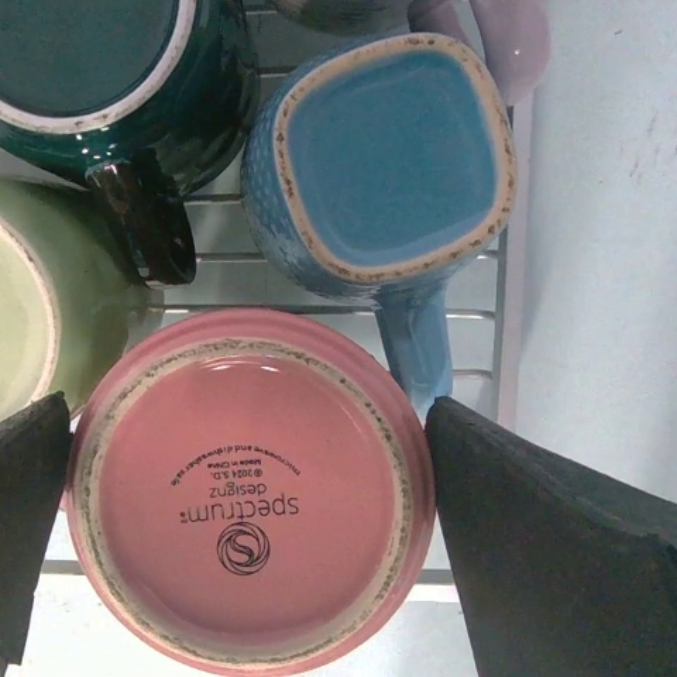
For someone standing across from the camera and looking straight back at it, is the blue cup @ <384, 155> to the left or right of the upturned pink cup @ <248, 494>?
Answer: Left
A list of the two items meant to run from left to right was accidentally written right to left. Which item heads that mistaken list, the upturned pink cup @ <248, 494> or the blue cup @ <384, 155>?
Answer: The blue cup
